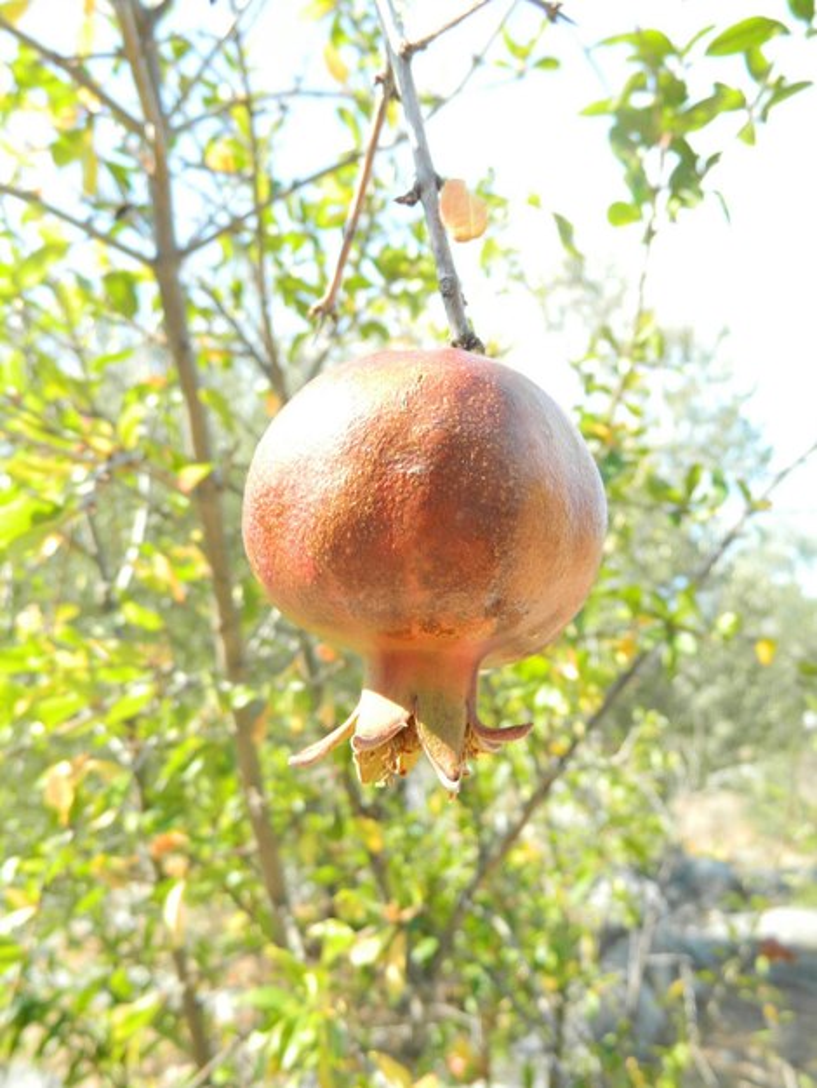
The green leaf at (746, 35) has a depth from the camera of 47.4 centimetres.
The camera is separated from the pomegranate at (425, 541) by 31.3 centimetres.
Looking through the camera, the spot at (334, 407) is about 32.4 centimetres away.
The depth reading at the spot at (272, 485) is 33.3 centimetres.
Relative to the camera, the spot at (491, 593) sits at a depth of 32.0 centimetres.
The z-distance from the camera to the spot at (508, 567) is 31.7 centimetres.
